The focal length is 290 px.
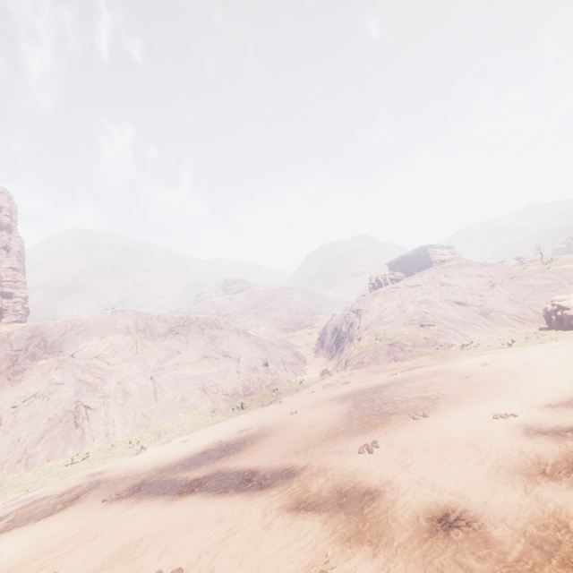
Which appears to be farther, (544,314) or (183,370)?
(183,370)

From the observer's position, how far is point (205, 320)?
31.8 meters

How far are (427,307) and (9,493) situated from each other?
3197cm

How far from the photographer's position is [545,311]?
65.6 ft

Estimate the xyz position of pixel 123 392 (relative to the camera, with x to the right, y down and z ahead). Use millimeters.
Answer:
(-12814, 8320, 22469)

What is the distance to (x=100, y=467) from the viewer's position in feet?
46.6

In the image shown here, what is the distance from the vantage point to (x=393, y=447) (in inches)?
295

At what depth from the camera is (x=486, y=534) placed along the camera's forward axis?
388 cm

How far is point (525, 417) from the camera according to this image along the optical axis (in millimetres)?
7039

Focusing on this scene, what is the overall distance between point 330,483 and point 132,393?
21.0 meters

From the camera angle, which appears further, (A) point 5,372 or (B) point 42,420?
(A) point 5,372

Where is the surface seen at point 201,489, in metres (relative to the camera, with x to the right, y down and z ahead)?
(-2.39, 5.72, 8.08)

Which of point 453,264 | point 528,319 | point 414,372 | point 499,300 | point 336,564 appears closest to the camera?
point 336,564

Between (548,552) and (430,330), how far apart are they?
2293 centimetres

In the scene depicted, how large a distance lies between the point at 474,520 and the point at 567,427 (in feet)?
11.4

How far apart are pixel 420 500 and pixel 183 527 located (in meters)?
4.95

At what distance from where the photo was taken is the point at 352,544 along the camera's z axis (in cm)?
436

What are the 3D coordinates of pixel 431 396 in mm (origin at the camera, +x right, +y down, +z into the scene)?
(5753, 4363, 11398)

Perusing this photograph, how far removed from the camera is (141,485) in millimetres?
9781

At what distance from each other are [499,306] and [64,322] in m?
46.3

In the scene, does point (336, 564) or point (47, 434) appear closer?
point (336, 564)

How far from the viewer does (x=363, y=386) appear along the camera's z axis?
17547 millimetres

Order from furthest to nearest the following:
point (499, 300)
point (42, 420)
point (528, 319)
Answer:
point (499, 300), point (528, 319), point (42, 420)
